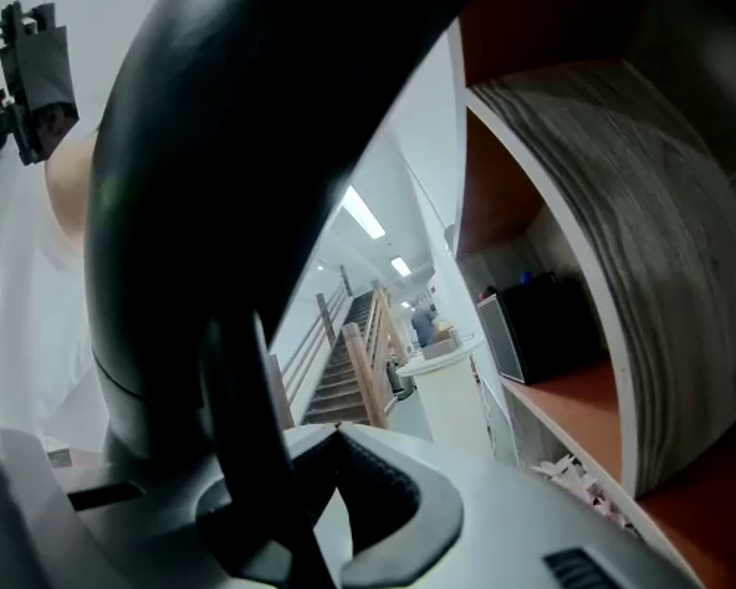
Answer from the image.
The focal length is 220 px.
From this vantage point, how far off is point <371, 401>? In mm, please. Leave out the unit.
2304

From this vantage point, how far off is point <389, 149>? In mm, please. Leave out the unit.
1786

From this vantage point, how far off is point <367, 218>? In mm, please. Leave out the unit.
2379

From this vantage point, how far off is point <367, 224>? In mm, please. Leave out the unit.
2492

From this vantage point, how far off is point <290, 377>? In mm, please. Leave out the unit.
3131

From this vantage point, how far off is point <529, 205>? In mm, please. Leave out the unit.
243

